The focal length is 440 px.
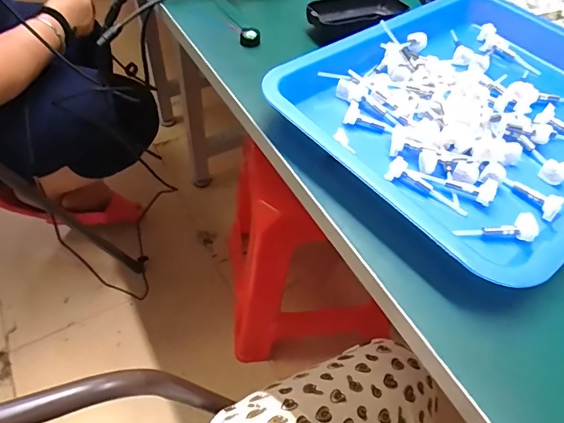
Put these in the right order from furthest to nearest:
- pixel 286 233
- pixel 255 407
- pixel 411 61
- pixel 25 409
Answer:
pixel 286 233
pixel 255 407
pixel 411 61
pixel 25 409

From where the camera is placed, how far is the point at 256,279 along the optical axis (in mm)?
784

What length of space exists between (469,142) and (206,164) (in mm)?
1006

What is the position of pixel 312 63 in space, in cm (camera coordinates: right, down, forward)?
(2.7, -13.2, 39.1)

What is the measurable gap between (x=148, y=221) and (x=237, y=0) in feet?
2.575

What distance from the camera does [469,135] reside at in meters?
0.358

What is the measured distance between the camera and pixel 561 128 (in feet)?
1.293

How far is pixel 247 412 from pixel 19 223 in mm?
1021

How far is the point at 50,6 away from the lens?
2.412 feet

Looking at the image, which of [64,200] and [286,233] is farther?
[64,200]

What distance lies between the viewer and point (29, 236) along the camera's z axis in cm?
119.5

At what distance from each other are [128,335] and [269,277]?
18.28 inches

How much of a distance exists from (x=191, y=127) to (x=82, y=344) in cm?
61.4

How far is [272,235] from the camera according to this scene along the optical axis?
701 millimetres

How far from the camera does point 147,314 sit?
1091mm

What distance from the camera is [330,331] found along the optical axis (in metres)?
0.943

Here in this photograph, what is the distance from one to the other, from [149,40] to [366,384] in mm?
1143

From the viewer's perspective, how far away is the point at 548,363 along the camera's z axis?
0.925ft

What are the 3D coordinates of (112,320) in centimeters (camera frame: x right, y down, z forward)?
(-40.8, 26.3, 105.8)

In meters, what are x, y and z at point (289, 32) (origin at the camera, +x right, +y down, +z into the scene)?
(0.008, -0.197, 0.483)

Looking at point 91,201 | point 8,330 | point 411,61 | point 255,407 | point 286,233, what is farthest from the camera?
point 91,201

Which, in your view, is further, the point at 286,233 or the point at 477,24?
the point at 286,233

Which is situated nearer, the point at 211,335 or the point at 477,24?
the point at 477,24
